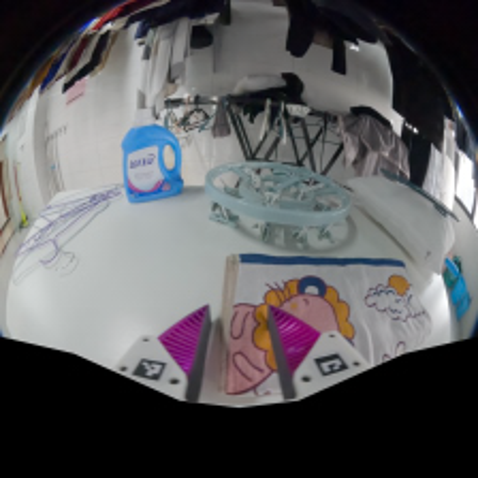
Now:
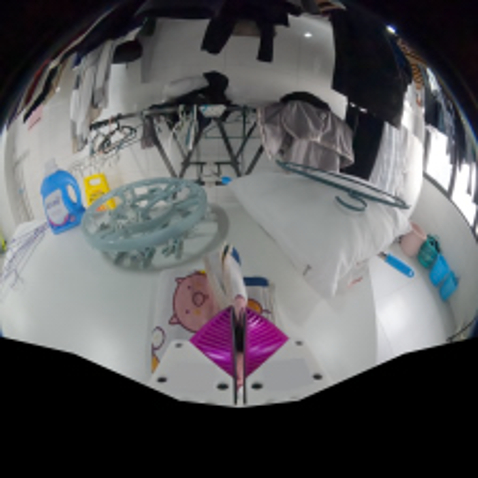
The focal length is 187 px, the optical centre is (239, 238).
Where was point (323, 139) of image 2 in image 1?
[389, 154]
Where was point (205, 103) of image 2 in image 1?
[289, 102]
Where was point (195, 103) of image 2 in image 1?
[281, 100]
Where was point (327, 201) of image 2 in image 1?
[430, 208]
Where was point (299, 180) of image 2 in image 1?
[407, 189]
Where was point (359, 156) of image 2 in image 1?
[413, 174]
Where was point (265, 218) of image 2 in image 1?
[396, 215]
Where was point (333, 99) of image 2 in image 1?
[386, 115]
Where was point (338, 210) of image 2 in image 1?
[436, 215]
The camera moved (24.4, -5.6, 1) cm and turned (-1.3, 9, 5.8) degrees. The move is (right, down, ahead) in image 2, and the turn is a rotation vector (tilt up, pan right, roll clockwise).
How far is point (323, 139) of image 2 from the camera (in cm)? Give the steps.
Same point in image 1: (389, 154)
Lens distortion: too large to triangulate
Estimated depth ≈ 80.2 cm
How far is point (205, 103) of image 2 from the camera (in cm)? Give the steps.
Same point in image 1: (289, 102)
Lens distortion: too large to triangulate
Estimated depth ≈ 75.0 cm
